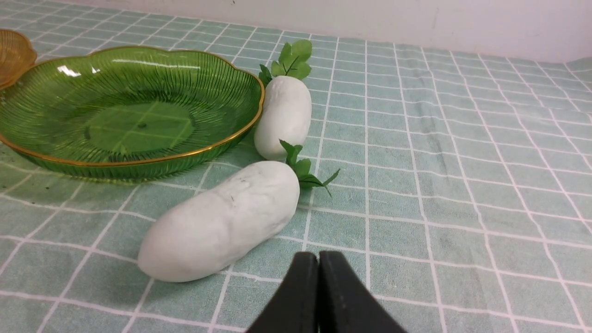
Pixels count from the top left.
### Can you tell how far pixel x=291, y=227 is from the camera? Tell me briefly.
It's 33.0 cm away.

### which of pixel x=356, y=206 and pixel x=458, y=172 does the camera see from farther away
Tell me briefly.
Pixel x=458, y=172 is deeper.

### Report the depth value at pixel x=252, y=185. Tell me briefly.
Approximately 28.3 cm.

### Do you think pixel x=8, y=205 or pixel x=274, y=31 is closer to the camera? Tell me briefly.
Pixel x=8, y=205 sits closer.

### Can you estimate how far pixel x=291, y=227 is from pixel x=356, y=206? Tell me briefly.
Roughly 6.4 cm.

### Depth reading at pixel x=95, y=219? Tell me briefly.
I'd estimate 31.7 cm.

